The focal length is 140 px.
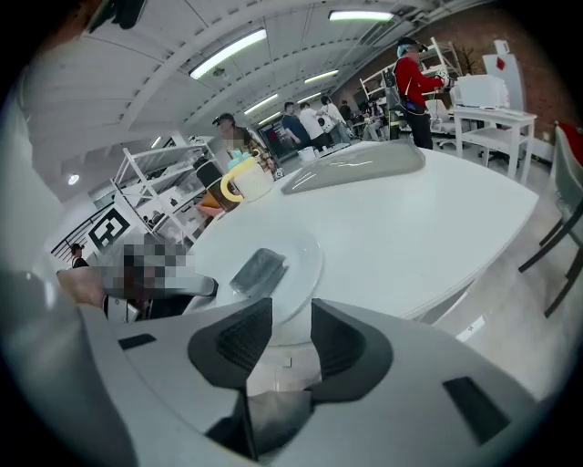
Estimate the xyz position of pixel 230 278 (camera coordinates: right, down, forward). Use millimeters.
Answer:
(-99, 78, 206)

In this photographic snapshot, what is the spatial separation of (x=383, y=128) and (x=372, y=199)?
4.626m

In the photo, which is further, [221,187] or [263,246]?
[221,187]

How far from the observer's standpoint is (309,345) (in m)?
0.092

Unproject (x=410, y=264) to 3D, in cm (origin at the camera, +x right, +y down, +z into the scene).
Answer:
(10.7, 3.0, 9.9)

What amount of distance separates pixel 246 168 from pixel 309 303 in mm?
460

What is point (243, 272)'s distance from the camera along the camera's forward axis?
15.6 cm

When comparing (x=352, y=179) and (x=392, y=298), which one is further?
(x=352, y=179)

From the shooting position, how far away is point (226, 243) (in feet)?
1.070

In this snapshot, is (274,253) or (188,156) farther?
(188,156)

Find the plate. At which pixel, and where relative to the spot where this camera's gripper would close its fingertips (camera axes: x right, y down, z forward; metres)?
(306, 265), offset (0.025, -0.013, 0.046)

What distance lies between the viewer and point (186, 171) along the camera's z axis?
72.74 inches

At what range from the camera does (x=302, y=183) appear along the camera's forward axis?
0.370 meters

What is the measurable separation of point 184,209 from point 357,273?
6.975 feet

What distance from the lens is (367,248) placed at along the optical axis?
135mm

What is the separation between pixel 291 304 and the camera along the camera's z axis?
0.404ft

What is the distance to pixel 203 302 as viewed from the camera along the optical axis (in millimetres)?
188

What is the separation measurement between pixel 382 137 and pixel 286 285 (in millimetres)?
4684
